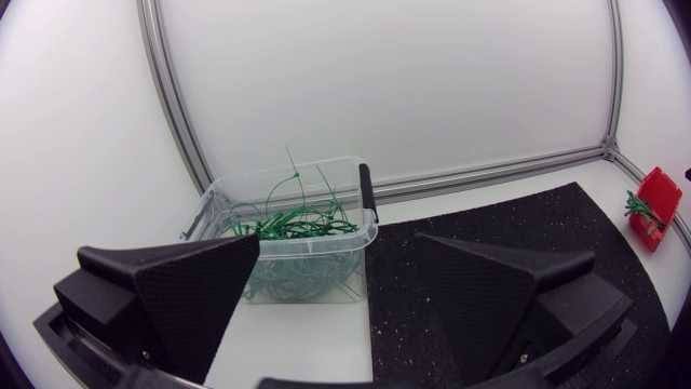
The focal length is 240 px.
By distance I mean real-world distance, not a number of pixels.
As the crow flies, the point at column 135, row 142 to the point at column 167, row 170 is 11 cm.
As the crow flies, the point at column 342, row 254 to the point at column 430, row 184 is 34 cm.
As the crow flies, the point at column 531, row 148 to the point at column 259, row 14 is 75 cm.
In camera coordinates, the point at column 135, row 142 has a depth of 35 cm.
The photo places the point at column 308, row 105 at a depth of 49 cm.
